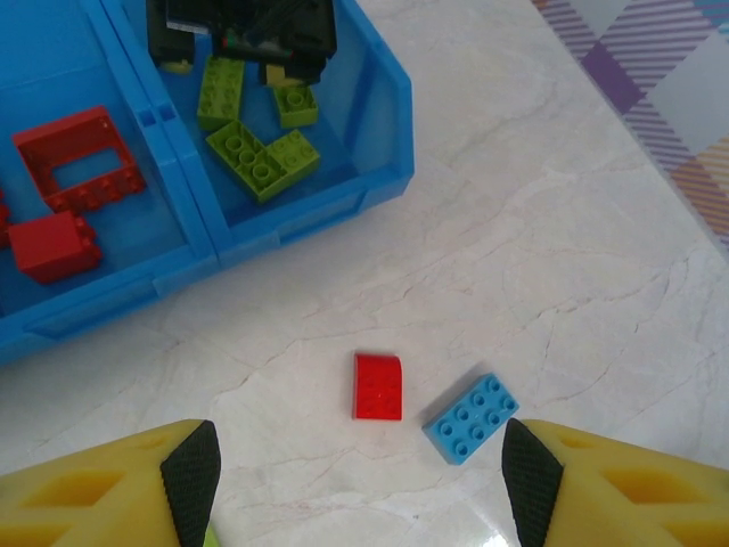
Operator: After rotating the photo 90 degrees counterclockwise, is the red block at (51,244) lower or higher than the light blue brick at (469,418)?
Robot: lower
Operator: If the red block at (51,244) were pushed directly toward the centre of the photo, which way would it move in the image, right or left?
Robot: right
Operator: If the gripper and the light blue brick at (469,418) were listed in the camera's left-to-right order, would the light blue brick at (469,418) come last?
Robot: yes
